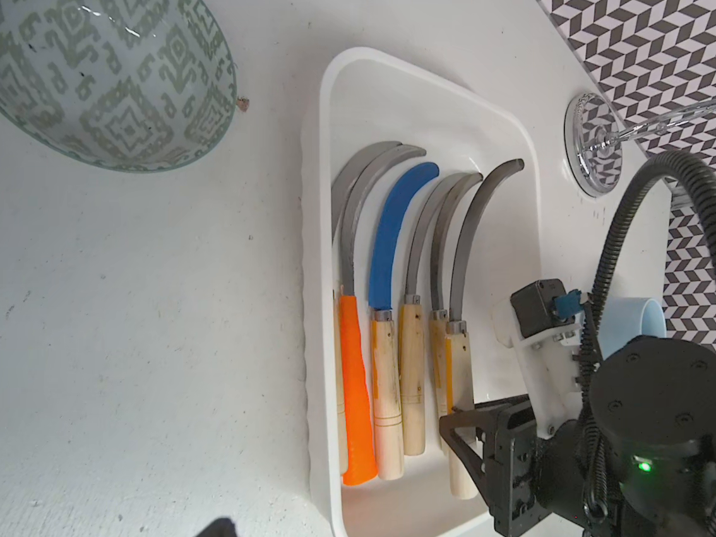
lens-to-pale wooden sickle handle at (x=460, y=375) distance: 0.39 meters
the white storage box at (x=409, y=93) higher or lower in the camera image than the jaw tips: Higher
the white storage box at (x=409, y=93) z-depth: 0.36 meters
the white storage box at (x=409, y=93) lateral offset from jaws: 0.01 meters to the left
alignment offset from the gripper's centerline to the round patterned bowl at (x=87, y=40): 0.20 meters to the left and 0.10 meters up
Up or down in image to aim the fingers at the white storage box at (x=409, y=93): Up
